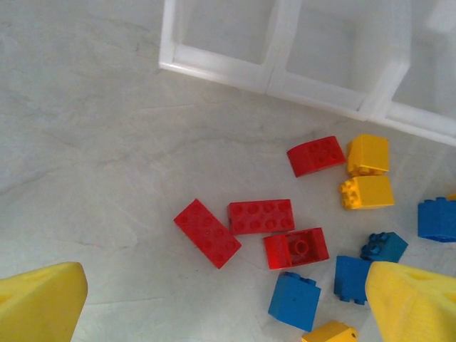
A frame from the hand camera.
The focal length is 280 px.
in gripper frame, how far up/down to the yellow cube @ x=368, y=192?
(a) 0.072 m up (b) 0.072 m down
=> (b) 0.072 m down
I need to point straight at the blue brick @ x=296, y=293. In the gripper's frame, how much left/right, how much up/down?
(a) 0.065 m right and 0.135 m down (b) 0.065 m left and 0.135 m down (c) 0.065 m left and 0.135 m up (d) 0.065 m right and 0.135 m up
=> (a) 0.065 m right and 0.135 m down
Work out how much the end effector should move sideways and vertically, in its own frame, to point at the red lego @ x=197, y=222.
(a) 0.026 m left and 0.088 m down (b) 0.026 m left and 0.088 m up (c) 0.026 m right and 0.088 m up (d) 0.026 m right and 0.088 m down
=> (a) 0.026 m left and 0.088 m down
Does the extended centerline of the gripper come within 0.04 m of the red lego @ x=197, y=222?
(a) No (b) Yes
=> (a) No
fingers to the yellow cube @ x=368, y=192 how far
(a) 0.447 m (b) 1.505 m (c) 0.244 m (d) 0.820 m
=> (c) 0.244 m
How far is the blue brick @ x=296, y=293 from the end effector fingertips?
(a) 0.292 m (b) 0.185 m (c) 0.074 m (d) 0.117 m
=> (b) 0.185 m
